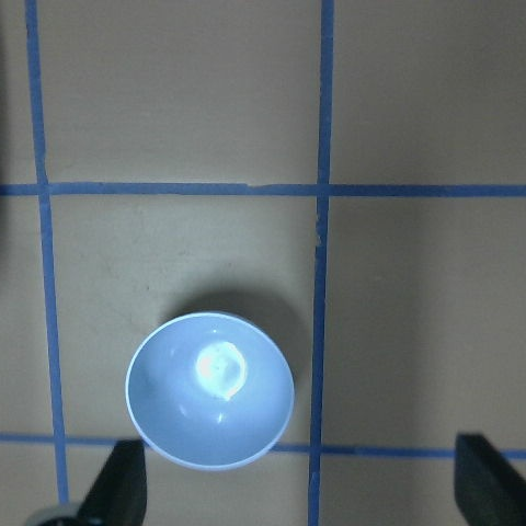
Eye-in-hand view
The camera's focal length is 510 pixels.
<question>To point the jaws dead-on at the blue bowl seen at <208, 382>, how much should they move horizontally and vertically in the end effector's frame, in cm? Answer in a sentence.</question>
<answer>In the tool frame, pointing the fingers straight at the blue bowl seen at <208, 382> calls for a shift of 5.7 centimetres left and 7.8 centimetres down.</answer>
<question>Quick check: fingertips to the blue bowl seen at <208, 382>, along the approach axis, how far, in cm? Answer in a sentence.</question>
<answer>Counting only the direction the gripper points, the blue bowl seen at <208, 382> is ahead of the jaw tips by 27.8 centimetres.</answer>
